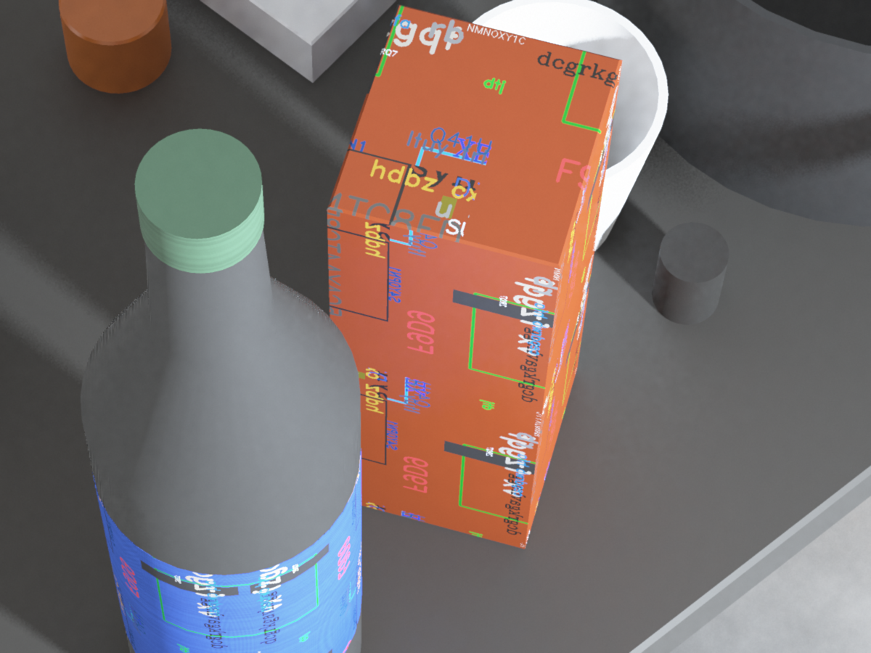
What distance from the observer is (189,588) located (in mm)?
805

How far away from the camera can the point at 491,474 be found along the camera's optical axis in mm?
914

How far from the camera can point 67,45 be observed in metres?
1.028

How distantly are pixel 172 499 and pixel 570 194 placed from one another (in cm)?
14.0

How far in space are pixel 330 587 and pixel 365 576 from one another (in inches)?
4.64

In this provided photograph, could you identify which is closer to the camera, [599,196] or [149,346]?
[149,346]

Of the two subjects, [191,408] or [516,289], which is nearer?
[191,408]

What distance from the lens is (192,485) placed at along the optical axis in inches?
29.61

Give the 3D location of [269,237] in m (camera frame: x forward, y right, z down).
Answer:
(1.013, -0.059, -0.031)

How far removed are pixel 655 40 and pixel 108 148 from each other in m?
0.200

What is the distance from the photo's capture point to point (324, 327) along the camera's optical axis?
0.769 metres

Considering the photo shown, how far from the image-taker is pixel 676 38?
38.33 inches

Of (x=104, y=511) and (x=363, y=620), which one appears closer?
(x=104, y=511)

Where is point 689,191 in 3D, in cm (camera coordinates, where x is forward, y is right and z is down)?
(102.5, 9.1, -4.8)

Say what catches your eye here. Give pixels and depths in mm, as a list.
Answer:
- cylinder (116,42): 1009 mm
- box (468,264): 796 mm

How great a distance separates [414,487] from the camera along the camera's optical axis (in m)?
0.940

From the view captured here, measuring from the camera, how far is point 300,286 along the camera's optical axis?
3.294ft
